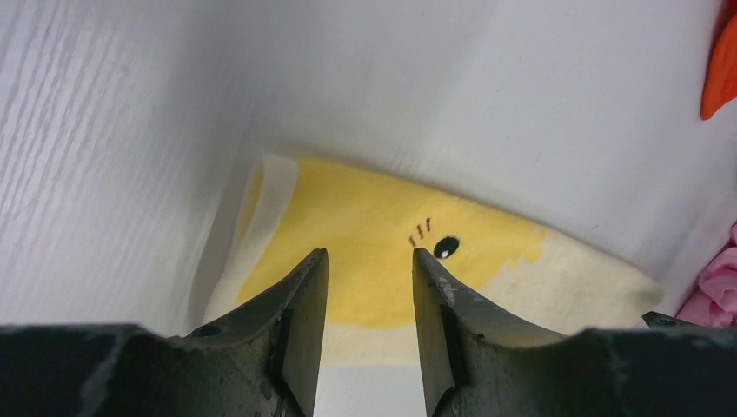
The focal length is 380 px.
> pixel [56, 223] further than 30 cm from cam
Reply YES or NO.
NO.
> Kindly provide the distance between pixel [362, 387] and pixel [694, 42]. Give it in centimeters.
37.4 cm.
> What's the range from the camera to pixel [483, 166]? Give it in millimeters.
235 mm.
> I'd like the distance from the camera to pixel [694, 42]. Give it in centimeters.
30.0 cm.
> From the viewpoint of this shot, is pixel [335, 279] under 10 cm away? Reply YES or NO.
NO.
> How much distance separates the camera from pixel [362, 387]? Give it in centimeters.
25.9 cm.
